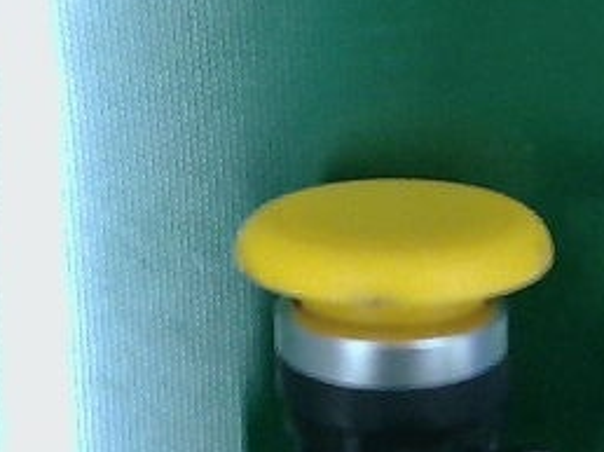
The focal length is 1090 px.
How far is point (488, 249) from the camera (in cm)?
13.1
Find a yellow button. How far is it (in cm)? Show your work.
Position in the image: (408, 258)
Opposite edges: (237, 257), (551, 257)
Apparent size = 551 - 237 = 314 px
Physical size ~ 4.0 cm
Distance = focal length * physical size / apparent size = 1090 * 4.0 / 314 = 13.9 cm
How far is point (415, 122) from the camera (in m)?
0.15
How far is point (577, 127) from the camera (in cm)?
15.3
